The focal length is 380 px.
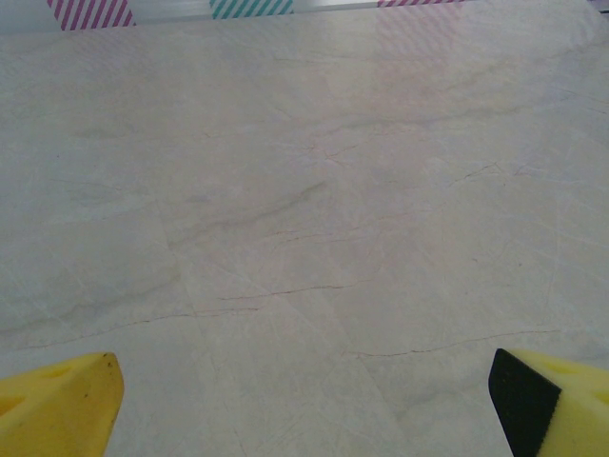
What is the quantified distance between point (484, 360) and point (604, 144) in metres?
0.166

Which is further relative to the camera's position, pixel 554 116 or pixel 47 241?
pixel 554 116

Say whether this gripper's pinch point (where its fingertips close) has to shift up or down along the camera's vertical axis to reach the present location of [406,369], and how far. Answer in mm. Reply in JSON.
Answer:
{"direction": "down", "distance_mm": 22}

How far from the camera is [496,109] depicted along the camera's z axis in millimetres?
252

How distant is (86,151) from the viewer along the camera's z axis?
26.0 cm

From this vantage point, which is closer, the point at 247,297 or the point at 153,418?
the point at 153,418

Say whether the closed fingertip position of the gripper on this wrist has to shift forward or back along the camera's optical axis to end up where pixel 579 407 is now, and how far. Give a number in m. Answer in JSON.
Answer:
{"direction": "back", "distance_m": 0.028}

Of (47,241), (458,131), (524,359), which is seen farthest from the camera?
(458,131)

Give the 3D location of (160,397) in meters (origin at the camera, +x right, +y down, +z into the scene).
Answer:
(-0.057, 0.069, 0.152)

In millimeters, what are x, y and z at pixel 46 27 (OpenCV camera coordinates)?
(-285, -227, 416)

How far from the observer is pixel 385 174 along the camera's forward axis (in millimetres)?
221

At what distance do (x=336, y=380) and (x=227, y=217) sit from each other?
10.6 cm

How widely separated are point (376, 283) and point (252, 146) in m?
0.127

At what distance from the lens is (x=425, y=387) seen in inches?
5.74

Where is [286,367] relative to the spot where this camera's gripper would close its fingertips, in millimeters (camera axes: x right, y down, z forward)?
(-7, 22, 63)

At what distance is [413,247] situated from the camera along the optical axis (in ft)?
0.615

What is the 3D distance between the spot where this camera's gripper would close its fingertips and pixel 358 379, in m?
0.066

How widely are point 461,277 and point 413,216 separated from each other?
0.042m

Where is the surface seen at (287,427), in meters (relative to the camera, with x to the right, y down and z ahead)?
(-0.005, 0.075, 0.141)

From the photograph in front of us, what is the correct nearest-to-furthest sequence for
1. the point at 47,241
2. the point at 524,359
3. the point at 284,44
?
the point at 524,359, the point at 47,241, the point at 284,44

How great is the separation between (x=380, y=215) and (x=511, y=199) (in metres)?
0.072

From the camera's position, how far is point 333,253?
0.189 metres

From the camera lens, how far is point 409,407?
5.57 inches

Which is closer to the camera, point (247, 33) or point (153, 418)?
point (153, 418)

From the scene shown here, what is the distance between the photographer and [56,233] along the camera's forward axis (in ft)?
0.700

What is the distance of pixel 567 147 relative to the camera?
0.224 meters

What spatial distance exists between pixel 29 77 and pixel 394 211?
0.351 m
